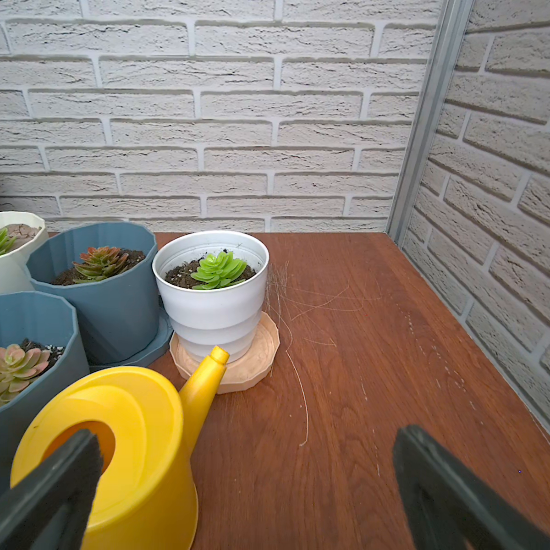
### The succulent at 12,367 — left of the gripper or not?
Yep.

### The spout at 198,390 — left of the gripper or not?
Yep.

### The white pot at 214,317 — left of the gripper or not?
Yep.

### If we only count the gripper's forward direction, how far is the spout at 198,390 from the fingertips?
97 mm.

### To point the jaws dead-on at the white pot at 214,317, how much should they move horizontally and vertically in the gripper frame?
38 mm left and 91 mm down.

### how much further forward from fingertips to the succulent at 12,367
128 mm.

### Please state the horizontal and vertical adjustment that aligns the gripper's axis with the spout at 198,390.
37 mm left and 80 mm down.

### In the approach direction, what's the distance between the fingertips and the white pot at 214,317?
195 mm.

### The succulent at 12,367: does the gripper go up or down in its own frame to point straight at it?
Down.

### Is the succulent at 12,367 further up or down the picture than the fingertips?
Up.

